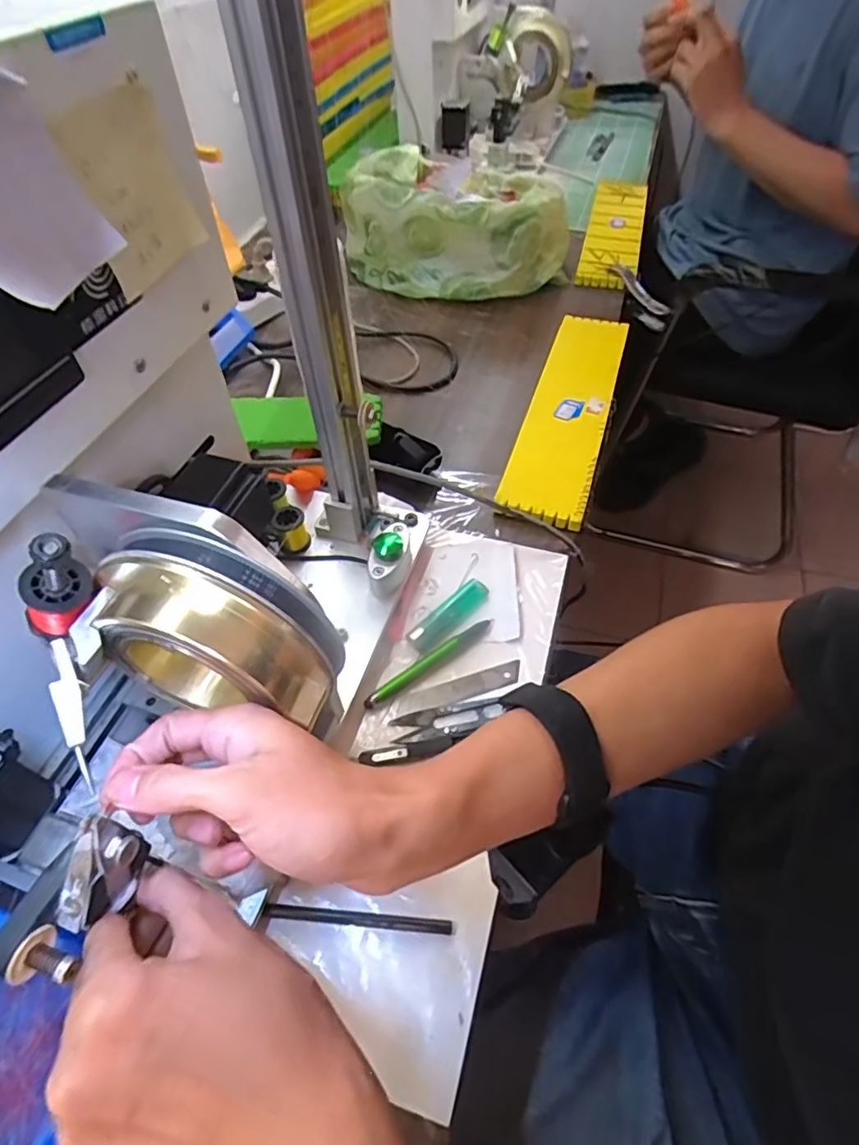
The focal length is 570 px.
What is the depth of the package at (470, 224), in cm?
77.8
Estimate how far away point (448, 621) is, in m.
0.452
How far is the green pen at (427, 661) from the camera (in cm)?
43.6
